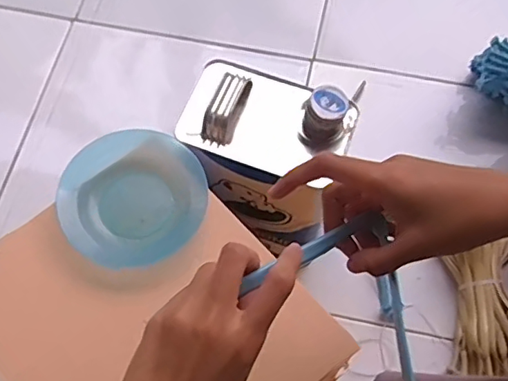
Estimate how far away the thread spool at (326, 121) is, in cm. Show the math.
Opposite edges: (324, 85), (324, 149)
Physical size: about 6.4 cm
Size in pixels = 149 - 85 = 64 px
Focal length: about 530 px
Distance = focal length * physical size / size in pixels = 530 * 6.4 / 64 = 53.0 cm
